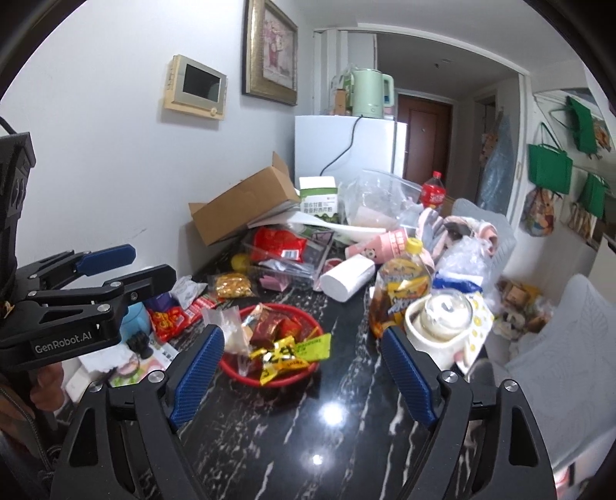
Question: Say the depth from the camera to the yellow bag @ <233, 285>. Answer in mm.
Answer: 546

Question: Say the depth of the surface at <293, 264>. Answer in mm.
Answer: 579

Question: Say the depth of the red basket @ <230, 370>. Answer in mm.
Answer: 306

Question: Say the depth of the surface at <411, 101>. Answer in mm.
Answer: 2818

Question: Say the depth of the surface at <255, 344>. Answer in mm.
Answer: 352

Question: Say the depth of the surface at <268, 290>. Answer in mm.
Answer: 573

